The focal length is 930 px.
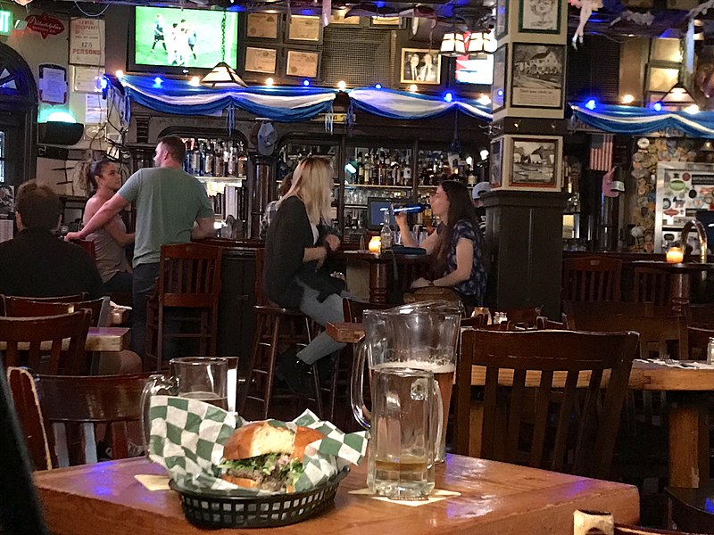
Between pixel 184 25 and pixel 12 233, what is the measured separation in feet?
9.69

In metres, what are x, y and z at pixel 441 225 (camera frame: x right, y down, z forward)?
(0.55, -0.28, 6.09)

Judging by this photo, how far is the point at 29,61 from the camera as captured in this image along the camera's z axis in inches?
409

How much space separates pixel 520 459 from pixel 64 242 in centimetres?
225

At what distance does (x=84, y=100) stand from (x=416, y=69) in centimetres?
374

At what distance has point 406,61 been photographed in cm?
1044

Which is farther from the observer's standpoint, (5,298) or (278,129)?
(278,129)

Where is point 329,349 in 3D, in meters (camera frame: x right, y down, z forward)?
(-0.14, 0.43, 4.88)

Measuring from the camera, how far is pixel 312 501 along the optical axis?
3.30 ft

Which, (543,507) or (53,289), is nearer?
(543,507)

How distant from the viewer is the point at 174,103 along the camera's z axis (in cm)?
909

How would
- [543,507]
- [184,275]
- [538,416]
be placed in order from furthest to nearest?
1. [184,275]
2. [538,416]
3. [543,507]

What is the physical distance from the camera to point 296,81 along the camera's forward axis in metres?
10.3

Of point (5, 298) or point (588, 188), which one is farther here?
point (588, 188)

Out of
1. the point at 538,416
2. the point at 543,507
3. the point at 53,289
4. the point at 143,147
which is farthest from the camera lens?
the point at 143,147

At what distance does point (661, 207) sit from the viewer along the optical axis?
36.2 ft

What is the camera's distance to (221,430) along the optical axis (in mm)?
1066

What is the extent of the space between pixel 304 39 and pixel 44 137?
10.1 feet

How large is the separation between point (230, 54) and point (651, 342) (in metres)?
7.58

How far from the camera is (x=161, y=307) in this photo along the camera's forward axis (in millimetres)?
6113

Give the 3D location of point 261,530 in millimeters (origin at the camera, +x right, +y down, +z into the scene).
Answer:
(-97, 270, 955)

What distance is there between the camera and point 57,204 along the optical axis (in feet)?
13.2

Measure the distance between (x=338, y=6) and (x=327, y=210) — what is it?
2.79m
